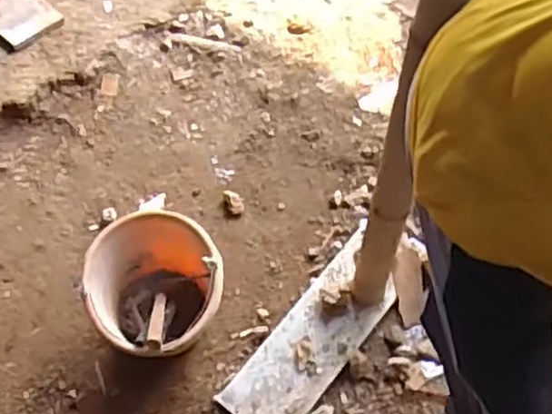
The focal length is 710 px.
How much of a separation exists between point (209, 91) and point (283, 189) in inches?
12.92

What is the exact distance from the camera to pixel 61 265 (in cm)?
152.8

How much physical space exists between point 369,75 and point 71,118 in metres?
0.736

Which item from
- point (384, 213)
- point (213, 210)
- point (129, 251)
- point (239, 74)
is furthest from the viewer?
point (239, 74)

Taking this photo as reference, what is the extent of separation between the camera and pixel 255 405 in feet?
4.448

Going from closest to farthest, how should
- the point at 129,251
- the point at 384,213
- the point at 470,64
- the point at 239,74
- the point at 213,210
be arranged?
1. the point at 470,64
2. the point at 384,213
3. the point at 129,251
4. the point at 213,210
5. the point at 239,74

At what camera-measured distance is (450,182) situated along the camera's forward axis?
65.5 cm

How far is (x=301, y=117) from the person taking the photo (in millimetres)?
1678

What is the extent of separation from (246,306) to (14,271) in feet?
1.699

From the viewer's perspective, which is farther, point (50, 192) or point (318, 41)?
point (318, 41)

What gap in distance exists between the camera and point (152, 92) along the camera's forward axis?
5.705 feet

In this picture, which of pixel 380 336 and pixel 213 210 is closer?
pixel 380 336

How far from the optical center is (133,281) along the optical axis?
1.425m

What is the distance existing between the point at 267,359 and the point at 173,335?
21.9 cm

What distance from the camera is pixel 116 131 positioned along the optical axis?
5.580 ft

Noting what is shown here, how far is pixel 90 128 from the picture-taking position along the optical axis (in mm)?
1699

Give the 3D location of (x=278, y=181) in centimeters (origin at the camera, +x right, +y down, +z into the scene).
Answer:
(0.4, -6.0, 163.2)

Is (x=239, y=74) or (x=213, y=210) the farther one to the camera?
(x=239, y=74)

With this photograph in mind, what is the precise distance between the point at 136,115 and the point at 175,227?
0.450 m

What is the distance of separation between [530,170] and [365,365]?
897mm

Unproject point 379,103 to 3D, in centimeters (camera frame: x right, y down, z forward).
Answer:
(24.4, -24.5, 168.5)

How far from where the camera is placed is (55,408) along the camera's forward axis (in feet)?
4.490

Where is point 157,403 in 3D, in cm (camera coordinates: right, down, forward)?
(-23.2, 38.4, 136.8)
